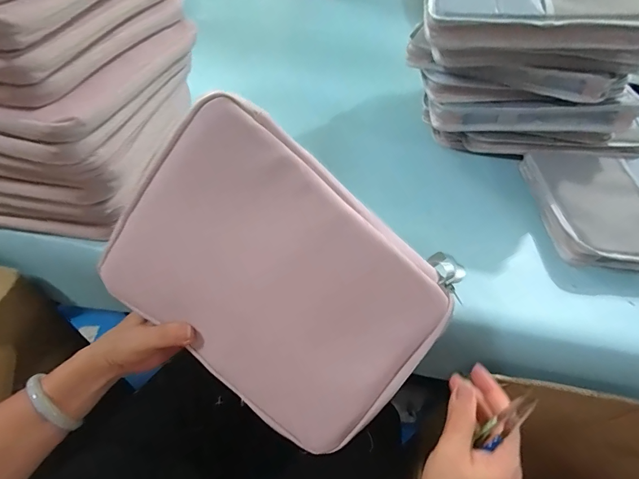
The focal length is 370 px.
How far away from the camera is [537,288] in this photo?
446 mm

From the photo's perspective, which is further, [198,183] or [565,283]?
[565,283]

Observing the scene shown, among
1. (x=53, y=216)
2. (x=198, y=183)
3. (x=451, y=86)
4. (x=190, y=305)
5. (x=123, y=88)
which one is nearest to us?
(x=198, y=183)

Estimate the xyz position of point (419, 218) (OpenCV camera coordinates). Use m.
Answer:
(0.172, -0.036, 0.639)

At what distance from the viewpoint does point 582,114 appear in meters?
0.531

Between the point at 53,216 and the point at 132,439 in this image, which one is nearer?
the point at 53,216

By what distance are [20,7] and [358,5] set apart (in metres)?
1.005

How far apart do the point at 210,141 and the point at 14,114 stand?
18.4cm

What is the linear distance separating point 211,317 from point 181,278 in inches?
1.76

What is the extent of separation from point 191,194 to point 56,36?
17.3 centimetres

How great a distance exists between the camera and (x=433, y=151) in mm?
628

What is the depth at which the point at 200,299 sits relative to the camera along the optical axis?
0.344 meters

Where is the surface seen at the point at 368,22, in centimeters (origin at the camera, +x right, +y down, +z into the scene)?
(14.1, -62.7, 107.6)

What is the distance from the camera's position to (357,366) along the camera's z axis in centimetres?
34.1

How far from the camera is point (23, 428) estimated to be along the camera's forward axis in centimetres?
33.6

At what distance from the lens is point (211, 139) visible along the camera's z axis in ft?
0.934

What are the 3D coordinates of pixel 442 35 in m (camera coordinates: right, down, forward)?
(0.161, -0.265, 0.484)

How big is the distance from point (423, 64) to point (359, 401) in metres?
0.498

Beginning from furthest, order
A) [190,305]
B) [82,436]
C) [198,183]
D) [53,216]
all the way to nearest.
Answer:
[82,436] > [53,216] > [190,305] > [198,183]

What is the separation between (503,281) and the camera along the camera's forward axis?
0.451m

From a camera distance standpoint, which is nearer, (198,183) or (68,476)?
(198,183)

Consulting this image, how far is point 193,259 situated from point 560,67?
1.729 ft

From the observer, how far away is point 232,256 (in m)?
0.333
